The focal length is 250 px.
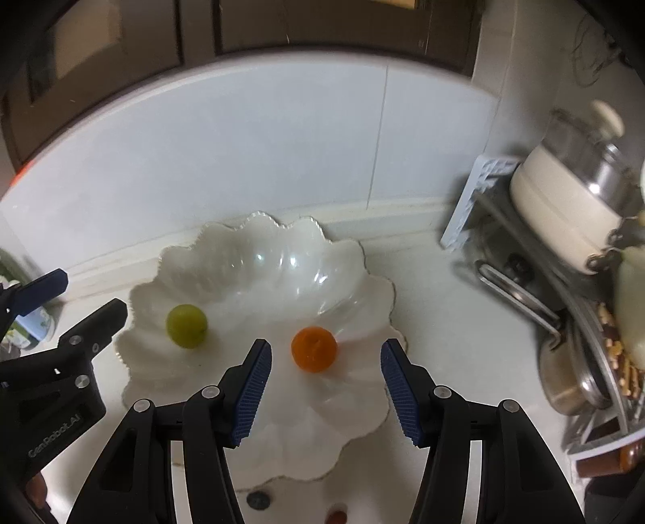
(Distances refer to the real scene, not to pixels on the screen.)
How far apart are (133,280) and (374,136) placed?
391 mm

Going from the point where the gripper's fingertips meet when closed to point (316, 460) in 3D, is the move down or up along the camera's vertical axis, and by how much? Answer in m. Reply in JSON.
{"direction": "down", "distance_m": 0.101}

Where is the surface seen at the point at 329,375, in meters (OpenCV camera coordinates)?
(0.003, 0.098, 0.233)

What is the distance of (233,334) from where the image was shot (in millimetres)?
264

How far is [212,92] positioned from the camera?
0.167 m

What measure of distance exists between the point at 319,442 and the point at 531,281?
36.9 cm

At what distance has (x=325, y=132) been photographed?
0.778 feet

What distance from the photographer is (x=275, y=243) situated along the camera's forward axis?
0.293m

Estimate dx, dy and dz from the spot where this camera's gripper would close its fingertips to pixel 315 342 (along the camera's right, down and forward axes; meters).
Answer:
(-0.011, 0.025, 0.096)

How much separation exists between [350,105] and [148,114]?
209 mm

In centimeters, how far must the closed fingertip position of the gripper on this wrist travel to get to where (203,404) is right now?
7.6

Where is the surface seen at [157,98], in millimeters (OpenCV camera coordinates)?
(-161, -170, 148)

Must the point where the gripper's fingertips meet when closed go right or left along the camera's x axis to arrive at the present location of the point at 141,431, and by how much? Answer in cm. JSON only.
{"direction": "left", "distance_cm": 5.7}

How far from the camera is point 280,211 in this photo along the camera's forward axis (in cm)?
30.8

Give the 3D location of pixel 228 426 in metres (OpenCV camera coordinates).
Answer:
(-0.030, 0.046, 0.063)

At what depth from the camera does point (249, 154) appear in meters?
0.235

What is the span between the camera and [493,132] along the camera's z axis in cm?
26.3

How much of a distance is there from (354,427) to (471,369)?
0.567 feet

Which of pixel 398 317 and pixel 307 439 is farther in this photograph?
pixel 398 317

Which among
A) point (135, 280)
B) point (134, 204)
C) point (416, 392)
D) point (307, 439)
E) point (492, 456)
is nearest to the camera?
point (492, 456)

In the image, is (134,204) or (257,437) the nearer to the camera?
(257,437)

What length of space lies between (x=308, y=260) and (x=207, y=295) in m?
0.133

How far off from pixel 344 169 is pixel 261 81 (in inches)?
5.73

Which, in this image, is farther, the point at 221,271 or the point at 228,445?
the point at 221,271

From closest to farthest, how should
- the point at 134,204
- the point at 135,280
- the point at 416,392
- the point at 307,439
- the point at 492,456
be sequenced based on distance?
1. the point at 492,456
2. the point at 416,392
3. the point at 307,439
4. the point at 134,204
5. the point at 135,280

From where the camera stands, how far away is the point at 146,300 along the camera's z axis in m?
0.226

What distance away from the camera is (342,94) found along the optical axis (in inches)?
8.02
